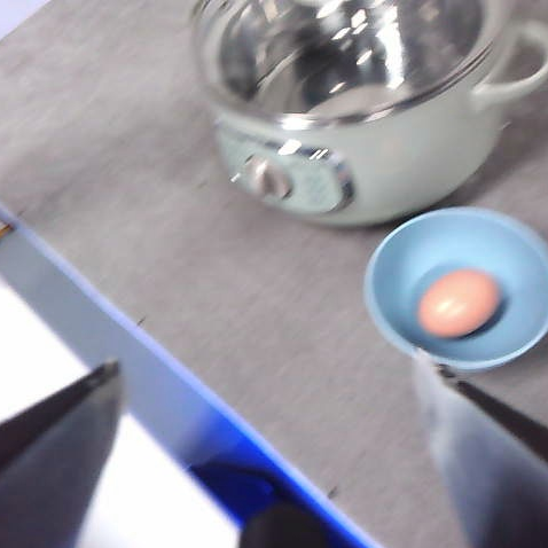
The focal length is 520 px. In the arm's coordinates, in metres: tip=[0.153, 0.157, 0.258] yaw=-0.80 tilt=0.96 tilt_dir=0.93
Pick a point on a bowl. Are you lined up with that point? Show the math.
Bowl: pixel (464, 286)
Going straight down, the gripper lands at: (351, 517)
Error right in the image ≈ 0.092 m
Error up in the image ≈ 0.139 m
Image right, in the arm's axes = (cos(yaw), sin(yaw)) = (cos(-0.80), sin(-0.80)) = (0.697, -0.717)
Image up, in the arm's axes = (-sin(yaw), cos(yaw)) = (0.717, 0.697)
Move = error right * image right + error up * image up = 0.092 * (0.697, -0.717) + 0.139 * (0.717, 0.697) = (0.164, 0.031) m
Goal = tip + move = (0.153, 0.157) + (0.164, 0.031) = (0.317, 0.188) m
Length of the move = sqrt(0.164^2 + 0.031^2) = 0.167 m
Lined up (within 0.02 m)? 0.167 >= 0.02, so no
